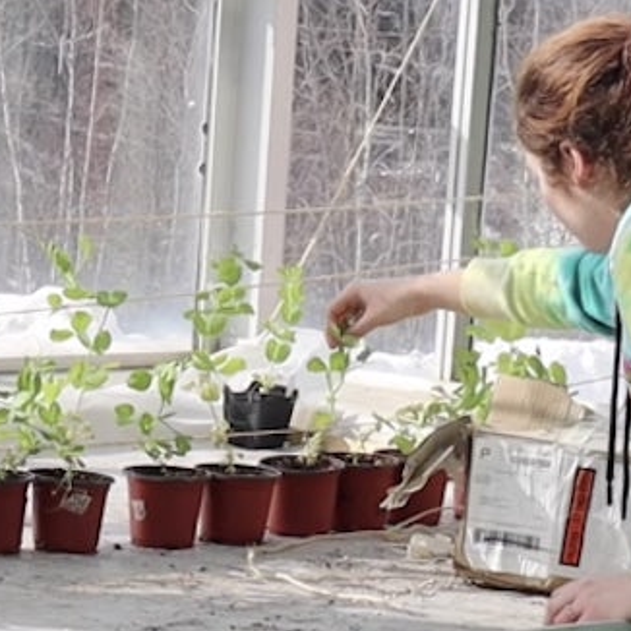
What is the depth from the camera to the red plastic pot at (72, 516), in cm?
408.2
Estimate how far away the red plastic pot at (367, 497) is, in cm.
447.7
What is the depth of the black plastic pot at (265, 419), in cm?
533.6
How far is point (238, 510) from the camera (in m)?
4.262
